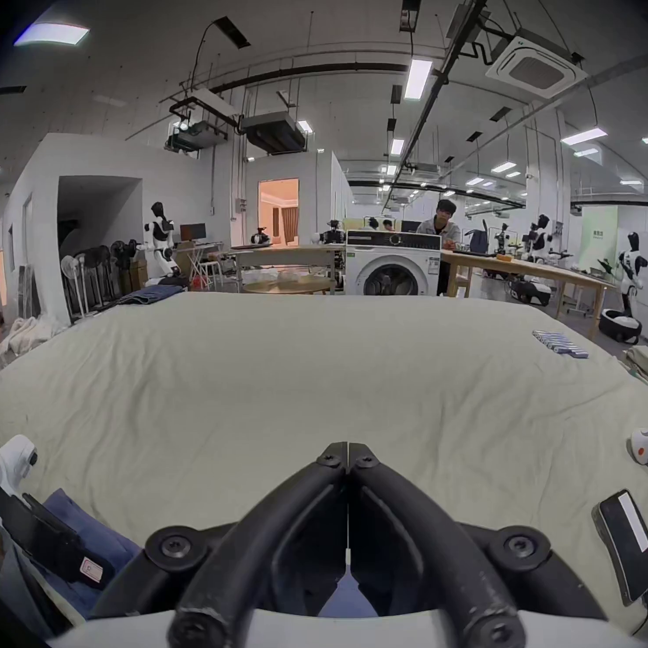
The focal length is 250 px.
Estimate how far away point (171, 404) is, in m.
0.340
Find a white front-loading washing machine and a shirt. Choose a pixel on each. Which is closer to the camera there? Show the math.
White front-loading washing machine: pixel (383, 264), depth ≈ 146.2 cm
Shirt: pixel (450, 231), depth ≈ 225.2 cm
Comparison: 146.2 < 225.2
Closer: white front-loading washing machine
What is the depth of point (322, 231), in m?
5.966
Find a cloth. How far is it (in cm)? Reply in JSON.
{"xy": [511, 432], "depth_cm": 29.9}
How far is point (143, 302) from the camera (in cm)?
83.1
